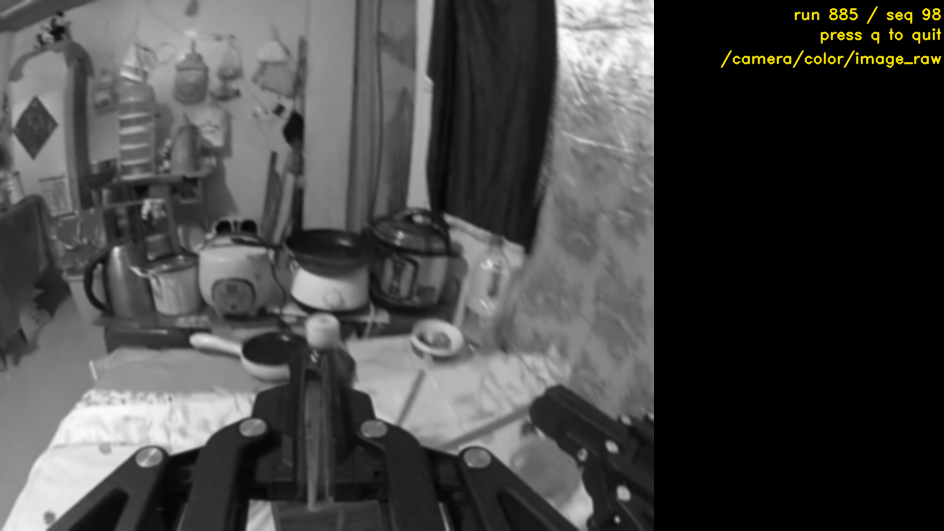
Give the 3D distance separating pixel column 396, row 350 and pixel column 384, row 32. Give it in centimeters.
about 217.9 cm
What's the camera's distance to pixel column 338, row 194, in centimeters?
about 227.2 cm
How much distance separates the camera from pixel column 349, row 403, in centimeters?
about 9.1 cm
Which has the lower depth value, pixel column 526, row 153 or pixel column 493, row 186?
pixel column 526, row 153
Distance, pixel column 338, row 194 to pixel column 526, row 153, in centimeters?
about 172.8 cm
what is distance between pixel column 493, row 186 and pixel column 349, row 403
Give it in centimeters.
about 88.2 cm
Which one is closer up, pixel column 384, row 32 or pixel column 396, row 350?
pixel column 396, row 350
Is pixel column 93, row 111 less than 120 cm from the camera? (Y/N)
N
